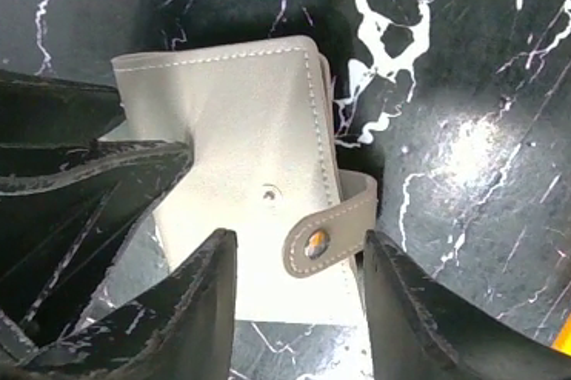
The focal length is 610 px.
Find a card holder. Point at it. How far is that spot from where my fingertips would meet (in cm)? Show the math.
Where the fingertips would meet: at (302, 246), depth ≈ 14.9 cm
Card holder: at (250, 103), depth ≈ 19.5 cm
Ahead = object depth − fingertip depth = 19.5 − 14.9 = 4.6 cm
Right of the fingertips ≈ -1.7 cm
Down from the fingertips ≈ -4.0 cm
Total distance = √(ahead² + right² + down²) = √(4.6² + (-1.7)² + (-4.0)²) = 6.3 cm
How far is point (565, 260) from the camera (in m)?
0.196
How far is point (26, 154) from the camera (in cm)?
14.8
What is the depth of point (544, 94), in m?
0.176
